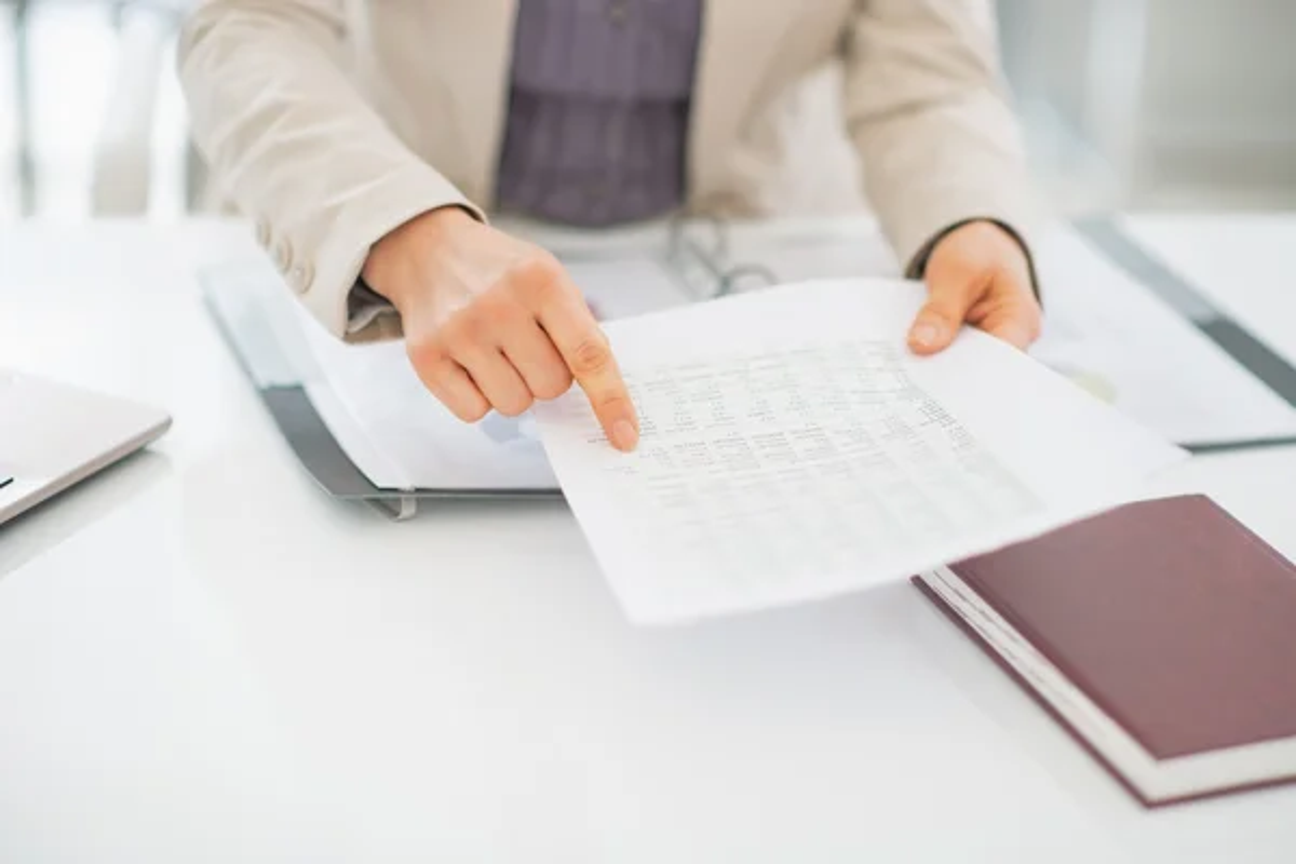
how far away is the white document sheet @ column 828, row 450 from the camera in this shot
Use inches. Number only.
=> 39.5
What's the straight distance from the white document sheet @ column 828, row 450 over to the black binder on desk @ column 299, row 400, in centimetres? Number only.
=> 29.8
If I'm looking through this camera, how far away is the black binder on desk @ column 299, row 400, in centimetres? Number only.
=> 113.9
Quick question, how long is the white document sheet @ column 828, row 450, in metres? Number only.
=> 0.284
